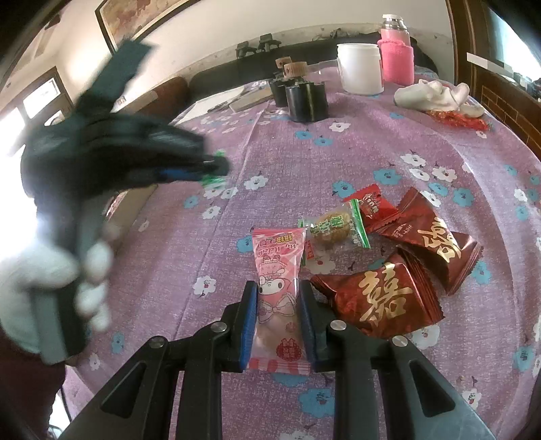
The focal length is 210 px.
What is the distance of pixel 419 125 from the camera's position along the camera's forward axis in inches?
7.40

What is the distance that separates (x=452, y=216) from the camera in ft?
0.400

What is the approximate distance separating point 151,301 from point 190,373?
13.1 cm

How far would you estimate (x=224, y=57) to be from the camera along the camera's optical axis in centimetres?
120.3

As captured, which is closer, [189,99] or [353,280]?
[353,280]

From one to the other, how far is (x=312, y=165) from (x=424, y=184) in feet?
0.365

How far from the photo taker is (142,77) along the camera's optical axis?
4.489 feet

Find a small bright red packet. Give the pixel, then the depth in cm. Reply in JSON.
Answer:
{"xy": [375, 206], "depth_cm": 13.3}

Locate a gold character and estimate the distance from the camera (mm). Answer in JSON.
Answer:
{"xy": [378, 299], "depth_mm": 90}

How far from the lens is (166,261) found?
0.175 metres

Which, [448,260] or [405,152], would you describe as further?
[405,152]

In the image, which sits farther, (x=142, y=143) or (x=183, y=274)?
(x=183, y=274)

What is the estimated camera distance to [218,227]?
0.183 m

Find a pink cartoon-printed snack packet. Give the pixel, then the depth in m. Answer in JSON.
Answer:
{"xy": [277, 281], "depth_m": 0.113}

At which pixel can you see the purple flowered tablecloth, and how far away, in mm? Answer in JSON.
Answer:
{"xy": [422, 142], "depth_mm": 175}

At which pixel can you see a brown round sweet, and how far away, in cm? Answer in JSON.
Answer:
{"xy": [334, 228], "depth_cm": 12.9}

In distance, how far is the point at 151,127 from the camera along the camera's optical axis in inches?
3.24

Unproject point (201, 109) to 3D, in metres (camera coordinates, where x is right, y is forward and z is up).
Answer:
(-0.218, 0.503, 0.358)

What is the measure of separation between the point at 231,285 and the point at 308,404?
0.095 metres

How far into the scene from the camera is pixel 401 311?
8.1 centimetres

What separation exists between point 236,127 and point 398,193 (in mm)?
282

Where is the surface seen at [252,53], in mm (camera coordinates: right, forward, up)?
(-175, 1098, 1307)
